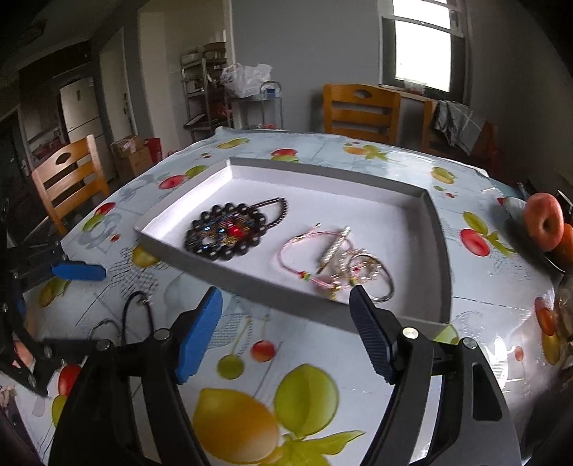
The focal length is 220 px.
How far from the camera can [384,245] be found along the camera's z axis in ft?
0.70

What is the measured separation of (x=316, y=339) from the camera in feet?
0.48

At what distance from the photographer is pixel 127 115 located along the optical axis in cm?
230.6

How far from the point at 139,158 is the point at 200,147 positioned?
65.16 inches

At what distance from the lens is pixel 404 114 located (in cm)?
92.0

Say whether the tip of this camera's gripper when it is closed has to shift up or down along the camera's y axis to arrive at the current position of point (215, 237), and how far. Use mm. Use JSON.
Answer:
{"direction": "up", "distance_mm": 34}

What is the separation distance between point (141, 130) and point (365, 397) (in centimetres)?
275.5

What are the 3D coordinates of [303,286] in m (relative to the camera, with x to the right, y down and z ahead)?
(0.017, 0.043, 0.181)

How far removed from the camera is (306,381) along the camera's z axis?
122mm

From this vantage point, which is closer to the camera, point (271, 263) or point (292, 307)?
point (292, 307)

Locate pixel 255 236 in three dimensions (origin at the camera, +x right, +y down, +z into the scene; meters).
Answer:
(-0.027, 0.002, 0.214)

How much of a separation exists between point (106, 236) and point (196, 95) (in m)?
2.52

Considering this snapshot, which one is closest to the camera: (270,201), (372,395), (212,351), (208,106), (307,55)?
(372,395)

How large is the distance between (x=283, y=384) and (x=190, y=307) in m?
0.10

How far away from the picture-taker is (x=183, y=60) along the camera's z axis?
169.9 cm

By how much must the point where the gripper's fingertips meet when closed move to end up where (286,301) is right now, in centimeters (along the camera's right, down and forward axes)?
(0.1, 0.9, 1.9)

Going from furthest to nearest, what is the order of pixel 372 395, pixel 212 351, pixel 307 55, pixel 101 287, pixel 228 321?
1. pixel 307 55
2. pixel 101 287
3. pixel 228 321
4. pixel 212 351
5. pixel 372 395

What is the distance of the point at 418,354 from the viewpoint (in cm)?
5.7

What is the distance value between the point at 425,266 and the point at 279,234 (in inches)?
6.14

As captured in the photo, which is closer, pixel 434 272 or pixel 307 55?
pixel 434 272

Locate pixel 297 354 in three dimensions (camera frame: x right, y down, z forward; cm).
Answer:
(0.9, 8.3, 13.8)

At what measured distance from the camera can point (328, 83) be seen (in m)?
1.03

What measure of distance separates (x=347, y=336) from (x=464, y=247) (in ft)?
0.64

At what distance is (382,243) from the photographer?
0.21 metres

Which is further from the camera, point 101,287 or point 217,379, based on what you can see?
point 101,287

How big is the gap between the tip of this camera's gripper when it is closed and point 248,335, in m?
0.05

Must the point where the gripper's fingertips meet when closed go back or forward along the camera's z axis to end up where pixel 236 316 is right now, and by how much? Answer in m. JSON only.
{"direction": "forward", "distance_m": 0.035}
